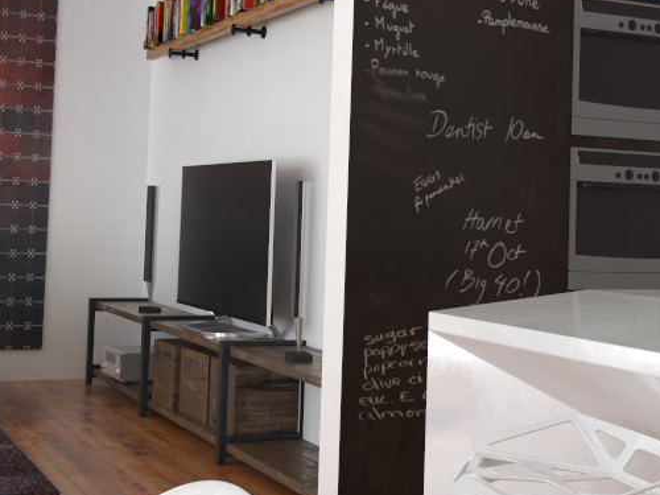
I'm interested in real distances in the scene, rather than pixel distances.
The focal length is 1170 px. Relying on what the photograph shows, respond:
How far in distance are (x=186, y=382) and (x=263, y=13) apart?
174cm

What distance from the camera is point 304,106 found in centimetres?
512

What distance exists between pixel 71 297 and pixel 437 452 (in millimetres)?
5253

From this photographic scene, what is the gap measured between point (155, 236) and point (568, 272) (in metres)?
3.08

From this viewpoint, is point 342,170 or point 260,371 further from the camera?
point 260,371

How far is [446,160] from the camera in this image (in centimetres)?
361

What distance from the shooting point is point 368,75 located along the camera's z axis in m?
3.48

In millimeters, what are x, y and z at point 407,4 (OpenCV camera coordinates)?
(236, -740, 3526)

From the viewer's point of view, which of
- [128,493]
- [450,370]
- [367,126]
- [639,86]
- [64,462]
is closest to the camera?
[450,370]

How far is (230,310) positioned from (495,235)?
76.6 inches

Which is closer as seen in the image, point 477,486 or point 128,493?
point 477,486

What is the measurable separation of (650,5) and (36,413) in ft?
12.0

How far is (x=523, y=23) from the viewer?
12.2ft

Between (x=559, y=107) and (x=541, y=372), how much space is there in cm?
199

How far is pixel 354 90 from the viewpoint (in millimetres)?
3464

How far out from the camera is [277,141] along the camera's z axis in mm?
5383

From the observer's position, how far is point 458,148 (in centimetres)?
362

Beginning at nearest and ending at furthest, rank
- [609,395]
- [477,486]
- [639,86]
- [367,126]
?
[477,486], [609,395], [367,126], [639,86]

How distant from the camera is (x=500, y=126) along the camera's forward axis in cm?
369

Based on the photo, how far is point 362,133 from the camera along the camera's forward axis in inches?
137

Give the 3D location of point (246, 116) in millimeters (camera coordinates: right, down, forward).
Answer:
(-415, -647, 5761)

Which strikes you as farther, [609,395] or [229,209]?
[229,209]

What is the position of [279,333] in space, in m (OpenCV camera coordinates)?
(-0.23, 0.38, 5.25)
